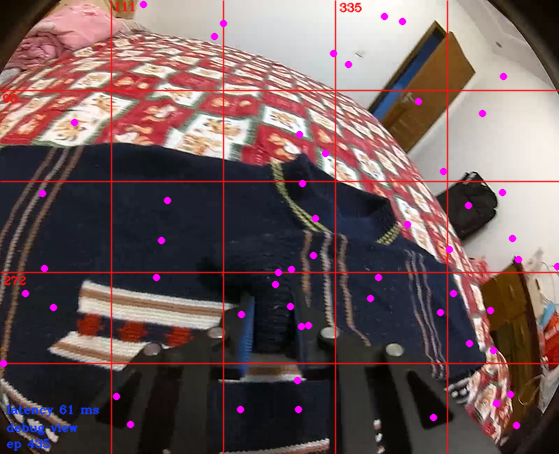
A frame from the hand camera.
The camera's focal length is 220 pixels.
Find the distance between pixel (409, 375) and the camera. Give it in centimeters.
5.3 centimetres
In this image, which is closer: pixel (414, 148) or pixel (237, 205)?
pixel (237, 205)
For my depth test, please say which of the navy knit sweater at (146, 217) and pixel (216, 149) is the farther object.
pixel (216, 149)
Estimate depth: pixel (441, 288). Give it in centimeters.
21.6 centimetres
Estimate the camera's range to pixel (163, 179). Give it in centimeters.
14.0 centimetres
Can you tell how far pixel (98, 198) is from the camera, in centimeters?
11.1 centimetres
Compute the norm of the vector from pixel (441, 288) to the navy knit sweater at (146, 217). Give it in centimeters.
33.1 centimetres
